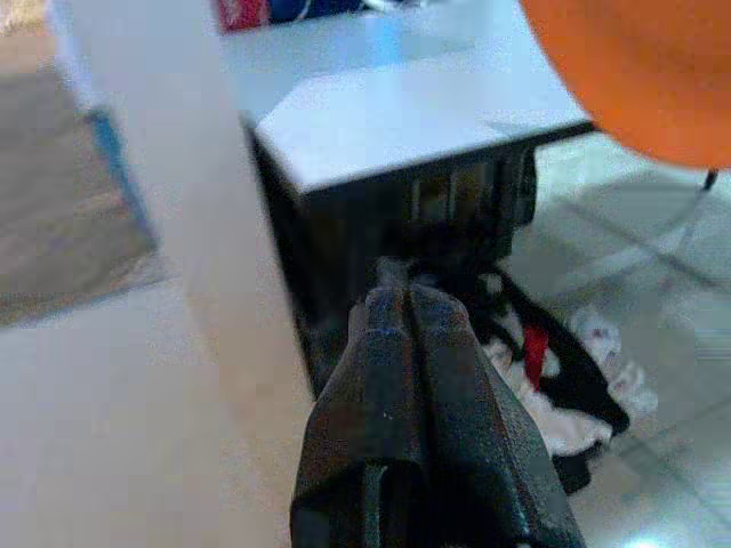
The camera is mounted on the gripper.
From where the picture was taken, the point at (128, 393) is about 44.5 centimetres away.
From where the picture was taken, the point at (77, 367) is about 40.4 centimetres away.
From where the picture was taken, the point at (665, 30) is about 18.5 centimetres away.
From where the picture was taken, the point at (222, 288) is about 40.9 centimetres away.
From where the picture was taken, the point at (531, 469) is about 6.0 centimetres away.
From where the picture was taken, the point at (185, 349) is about 43.8 centimetres away.
